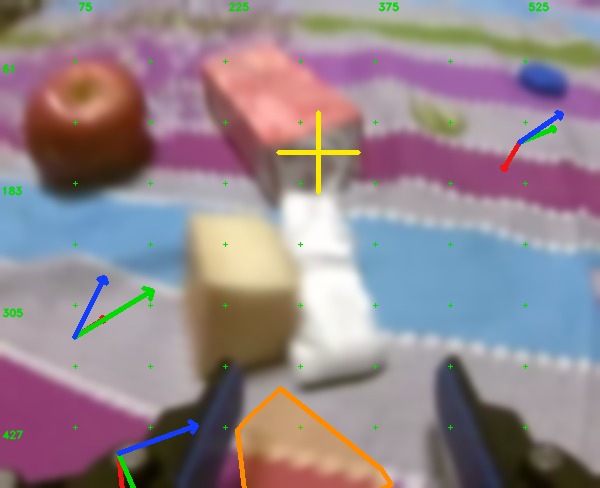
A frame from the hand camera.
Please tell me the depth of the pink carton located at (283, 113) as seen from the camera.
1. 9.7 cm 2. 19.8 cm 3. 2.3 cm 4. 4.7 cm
2
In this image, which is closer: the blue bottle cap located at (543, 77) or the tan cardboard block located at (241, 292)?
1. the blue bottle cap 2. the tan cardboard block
2
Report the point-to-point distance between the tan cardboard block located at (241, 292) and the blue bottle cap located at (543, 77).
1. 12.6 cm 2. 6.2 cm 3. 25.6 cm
3
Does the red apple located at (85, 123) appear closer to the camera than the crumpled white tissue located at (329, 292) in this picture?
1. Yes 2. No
2
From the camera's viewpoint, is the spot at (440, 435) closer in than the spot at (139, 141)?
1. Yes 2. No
1
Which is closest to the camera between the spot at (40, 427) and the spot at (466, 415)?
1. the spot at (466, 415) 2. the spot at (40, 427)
1
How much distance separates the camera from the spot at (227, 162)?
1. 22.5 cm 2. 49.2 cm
1
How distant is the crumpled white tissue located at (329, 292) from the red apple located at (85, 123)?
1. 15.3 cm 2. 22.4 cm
1
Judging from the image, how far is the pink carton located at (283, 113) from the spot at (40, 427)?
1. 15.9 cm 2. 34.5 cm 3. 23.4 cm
1
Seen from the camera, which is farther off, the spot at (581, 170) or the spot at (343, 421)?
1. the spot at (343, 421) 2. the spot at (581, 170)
2
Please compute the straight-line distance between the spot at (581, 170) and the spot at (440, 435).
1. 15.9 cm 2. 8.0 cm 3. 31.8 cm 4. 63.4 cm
1
